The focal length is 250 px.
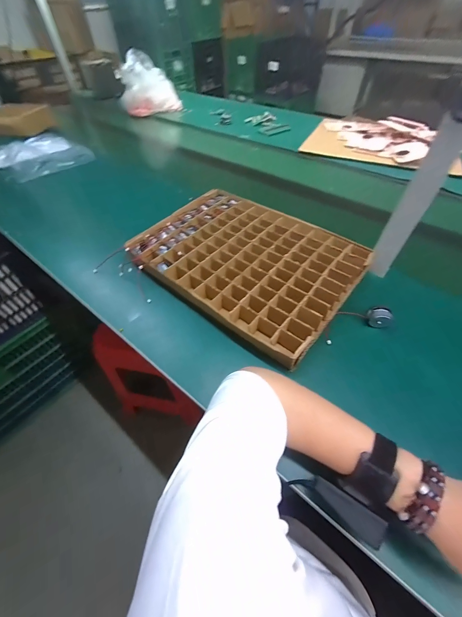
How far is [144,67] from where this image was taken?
1.058m

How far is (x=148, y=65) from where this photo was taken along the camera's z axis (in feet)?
3.531

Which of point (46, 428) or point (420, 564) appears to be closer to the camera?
point (420, 564)

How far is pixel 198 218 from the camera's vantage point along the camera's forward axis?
1.853ft

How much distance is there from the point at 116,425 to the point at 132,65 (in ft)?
4.771

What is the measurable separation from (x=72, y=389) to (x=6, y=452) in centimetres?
30.6

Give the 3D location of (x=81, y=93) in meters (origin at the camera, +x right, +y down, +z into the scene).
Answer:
(-0.801, -1.152, 1.323)

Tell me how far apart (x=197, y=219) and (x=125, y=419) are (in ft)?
2.751

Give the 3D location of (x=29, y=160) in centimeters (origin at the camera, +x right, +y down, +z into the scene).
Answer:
(-61.8, -45.4, 75.7)

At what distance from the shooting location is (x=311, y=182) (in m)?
0.763

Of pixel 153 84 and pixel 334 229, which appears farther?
pixel 153 84

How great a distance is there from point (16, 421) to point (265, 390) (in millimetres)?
1222

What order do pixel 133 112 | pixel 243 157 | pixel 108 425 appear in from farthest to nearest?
pixel 133 112, pixel 108 425, pixel 243 157

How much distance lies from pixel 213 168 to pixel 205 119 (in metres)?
0.390

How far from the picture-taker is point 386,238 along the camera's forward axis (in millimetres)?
438

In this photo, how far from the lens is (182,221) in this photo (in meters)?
0.559

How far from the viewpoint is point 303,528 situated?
0.399m

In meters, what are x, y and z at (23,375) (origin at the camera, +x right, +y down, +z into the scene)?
(-0.767, 0.247, 0.910)

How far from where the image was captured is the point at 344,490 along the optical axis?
0.261 metres

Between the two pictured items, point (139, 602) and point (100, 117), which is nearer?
point (139, 602)

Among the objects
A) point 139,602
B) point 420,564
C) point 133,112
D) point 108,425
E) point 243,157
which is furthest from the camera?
point 133,112

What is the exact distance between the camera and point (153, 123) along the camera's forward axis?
3.710 ft

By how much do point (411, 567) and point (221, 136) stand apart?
123.8 centimetres
